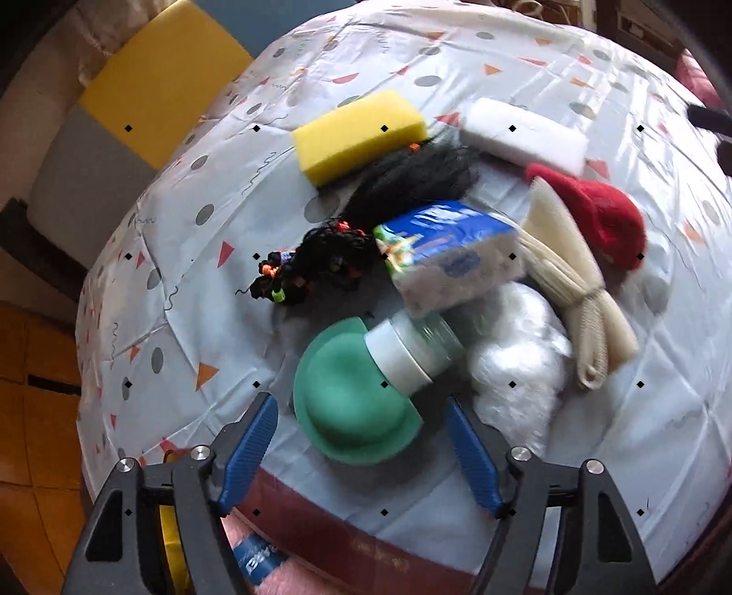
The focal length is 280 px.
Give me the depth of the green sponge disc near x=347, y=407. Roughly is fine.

That's 0.12 m.

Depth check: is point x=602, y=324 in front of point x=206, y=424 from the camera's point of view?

Yes

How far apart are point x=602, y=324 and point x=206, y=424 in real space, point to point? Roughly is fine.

Just about 0.26 m.

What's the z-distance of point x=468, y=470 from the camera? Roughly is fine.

Around 0.08 m.

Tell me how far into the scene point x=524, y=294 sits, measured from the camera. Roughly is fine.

I'd say 0.11 m.

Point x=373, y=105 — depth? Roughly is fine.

The depth is 0.18 m.

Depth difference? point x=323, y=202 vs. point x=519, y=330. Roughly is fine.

It's 0.11 m farther away.

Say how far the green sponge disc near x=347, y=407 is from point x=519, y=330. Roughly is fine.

About 0.08 m apart.

